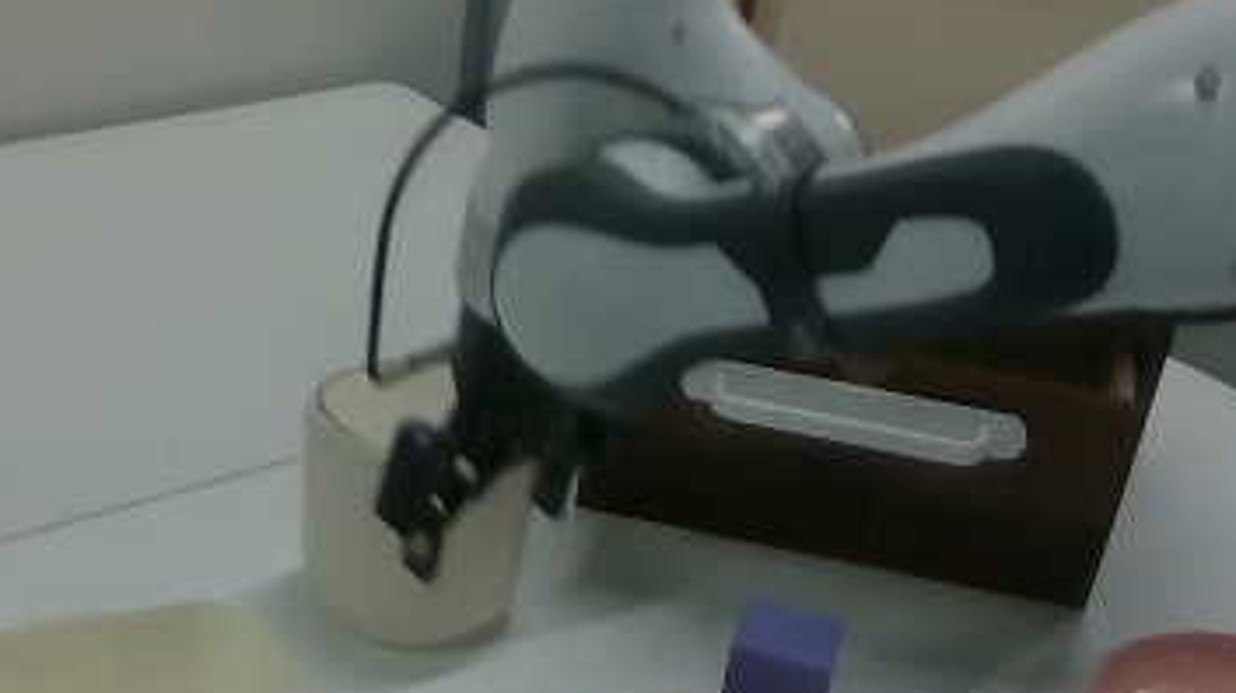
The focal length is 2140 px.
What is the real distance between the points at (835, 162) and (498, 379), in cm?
20.6
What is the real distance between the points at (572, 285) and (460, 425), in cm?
23.2
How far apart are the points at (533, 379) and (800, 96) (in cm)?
19.4
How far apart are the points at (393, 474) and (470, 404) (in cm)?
5.1
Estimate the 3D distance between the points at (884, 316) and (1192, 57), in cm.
12.9
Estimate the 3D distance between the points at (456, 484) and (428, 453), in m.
0.044
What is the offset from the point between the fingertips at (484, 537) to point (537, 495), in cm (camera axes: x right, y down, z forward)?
2.9, -2.3, 2.3
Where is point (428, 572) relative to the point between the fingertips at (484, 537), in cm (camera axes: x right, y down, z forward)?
-2.9, 1.9, -3.7
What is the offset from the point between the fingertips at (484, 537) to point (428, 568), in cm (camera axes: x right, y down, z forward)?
-2.9, 1.7, -3.8
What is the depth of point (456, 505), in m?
1.058
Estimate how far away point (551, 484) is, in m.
1.134
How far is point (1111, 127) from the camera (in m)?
0.692
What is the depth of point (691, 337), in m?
0.795
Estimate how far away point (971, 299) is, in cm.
72.5
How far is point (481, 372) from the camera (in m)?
1.007
